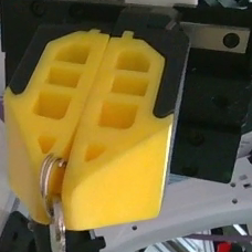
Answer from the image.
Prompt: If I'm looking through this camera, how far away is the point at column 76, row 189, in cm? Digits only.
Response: 10.3

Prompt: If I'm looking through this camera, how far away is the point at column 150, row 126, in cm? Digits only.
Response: 11.6

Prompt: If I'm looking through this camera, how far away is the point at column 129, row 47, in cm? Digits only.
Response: 13.8

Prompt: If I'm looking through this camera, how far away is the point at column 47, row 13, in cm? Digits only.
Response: 16.2

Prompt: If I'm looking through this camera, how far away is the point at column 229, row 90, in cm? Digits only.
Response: 16.9

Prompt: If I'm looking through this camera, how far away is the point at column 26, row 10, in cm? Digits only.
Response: 16.2

